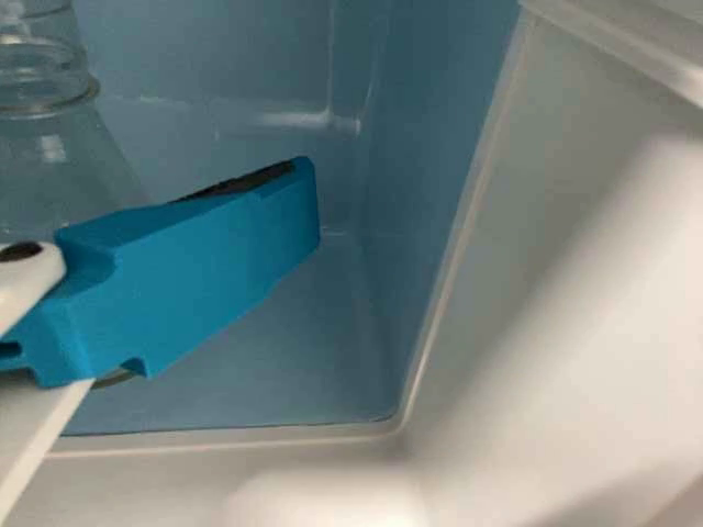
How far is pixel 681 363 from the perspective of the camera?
65 millimetres

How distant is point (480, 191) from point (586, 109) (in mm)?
41

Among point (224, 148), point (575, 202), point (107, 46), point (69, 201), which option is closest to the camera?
point (575, 202)

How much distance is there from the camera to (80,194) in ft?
0.50

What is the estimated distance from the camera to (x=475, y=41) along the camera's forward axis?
0.12 metres

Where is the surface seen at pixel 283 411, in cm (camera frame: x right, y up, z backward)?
(-2.5, -5.9, -19.1)

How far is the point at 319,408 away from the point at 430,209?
0.305 ft

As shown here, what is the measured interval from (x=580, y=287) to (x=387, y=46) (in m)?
0.16

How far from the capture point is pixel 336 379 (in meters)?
0.20

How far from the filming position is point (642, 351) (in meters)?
0.07

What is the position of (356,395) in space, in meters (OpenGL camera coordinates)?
(0.004, -0.055, -0.199)

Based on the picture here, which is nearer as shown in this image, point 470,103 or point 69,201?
point 470,103

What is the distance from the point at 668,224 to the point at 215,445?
0.16 m

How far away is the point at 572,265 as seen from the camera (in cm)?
8.8

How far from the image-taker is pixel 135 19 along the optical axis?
201mm

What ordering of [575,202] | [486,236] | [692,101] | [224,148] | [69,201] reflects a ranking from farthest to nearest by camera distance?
[224,148], [69,201], [486,236], [575,202], [692,101]

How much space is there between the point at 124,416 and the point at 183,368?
0.03 m

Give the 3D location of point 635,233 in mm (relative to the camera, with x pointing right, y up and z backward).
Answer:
(43, 5, -73)

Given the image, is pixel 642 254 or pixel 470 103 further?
pixel 470 103

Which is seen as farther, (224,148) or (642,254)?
(224,148)

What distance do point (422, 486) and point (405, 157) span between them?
12.0cm

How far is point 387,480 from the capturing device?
0.17 m

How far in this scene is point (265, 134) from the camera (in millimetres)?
241
